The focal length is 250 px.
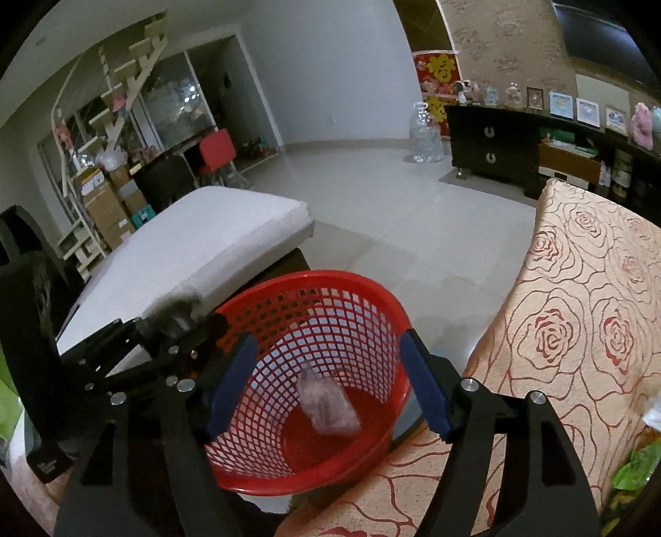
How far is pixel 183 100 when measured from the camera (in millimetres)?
2338

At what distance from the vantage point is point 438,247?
0.92 metres

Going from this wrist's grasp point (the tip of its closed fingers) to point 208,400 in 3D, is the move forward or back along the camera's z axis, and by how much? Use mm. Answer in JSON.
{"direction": "back", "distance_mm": 62}

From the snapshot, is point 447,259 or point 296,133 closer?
point 447,259

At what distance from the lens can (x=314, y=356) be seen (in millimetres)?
305

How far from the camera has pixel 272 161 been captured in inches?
117.78

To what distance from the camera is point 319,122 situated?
2491 millimetres

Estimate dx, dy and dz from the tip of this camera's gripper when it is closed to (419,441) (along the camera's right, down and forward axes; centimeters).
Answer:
(6.8, 9.2, 2.4)

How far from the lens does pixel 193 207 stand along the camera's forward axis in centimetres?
72.9

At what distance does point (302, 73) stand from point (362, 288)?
113.21 inches

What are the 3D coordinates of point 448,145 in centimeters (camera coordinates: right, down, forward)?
(87.8, -92.6, 155.4)

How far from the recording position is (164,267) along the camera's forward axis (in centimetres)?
46.4

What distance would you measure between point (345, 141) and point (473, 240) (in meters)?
1.99

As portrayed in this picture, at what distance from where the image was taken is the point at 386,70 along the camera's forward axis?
149.1cm

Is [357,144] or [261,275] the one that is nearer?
[261,275]

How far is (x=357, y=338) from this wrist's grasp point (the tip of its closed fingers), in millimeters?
135

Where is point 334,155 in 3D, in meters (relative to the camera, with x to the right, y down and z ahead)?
(0.058, -1.145, 2.315)

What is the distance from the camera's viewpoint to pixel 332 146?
2.58 m

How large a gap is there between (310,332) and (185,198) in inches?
35.96

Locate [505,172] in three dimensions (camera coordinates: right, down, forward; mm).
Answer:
(900, -511, 998)

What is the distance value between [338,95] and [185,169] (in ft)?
5.17

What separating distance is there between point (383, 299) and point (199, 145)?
7.371 ft

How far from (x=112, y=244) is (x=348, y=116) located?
249.2 centimetres

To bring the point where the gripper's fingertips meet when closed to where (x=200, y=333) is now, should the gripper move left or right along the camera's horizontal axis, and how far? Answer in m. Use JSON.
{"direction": "left", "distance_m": 0.081}

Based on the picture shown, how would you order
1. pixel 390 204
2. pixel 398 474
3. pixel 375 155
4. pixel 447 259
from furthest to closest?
pixel 375 155, pixel 390 204, pixel 447 259, pixel 398 474

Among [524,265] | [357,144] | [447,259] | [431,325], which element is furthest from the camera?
[357,144]

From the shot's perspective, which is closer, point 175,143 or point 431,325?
point 431,325
